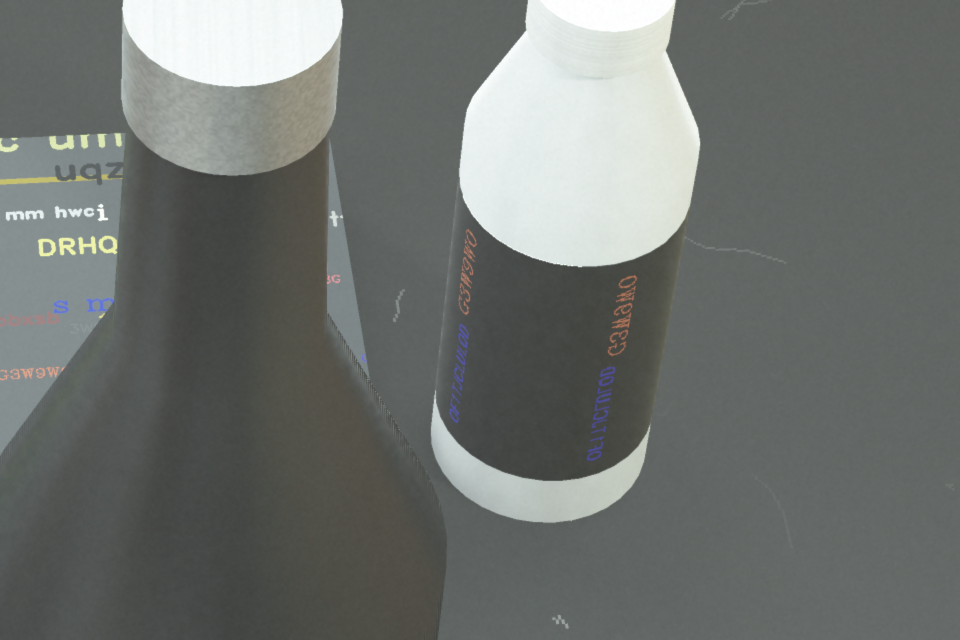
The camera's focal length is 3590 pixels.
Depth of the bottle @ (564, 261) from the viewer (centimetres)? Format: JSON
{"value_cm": 75.9}
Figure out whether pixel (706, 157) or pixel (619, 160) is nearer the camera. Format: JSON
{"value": "pixel (619, 160)"}
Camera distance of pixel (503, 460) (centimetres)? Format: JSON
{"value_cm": 81.0}
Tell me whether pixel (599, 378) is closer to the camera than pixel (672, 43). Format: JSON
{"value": true}
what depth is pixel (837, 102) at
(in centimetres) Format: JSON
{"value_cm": 92.5}
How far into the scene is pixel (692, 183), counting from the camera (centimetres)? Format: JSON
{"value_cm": 76.7}
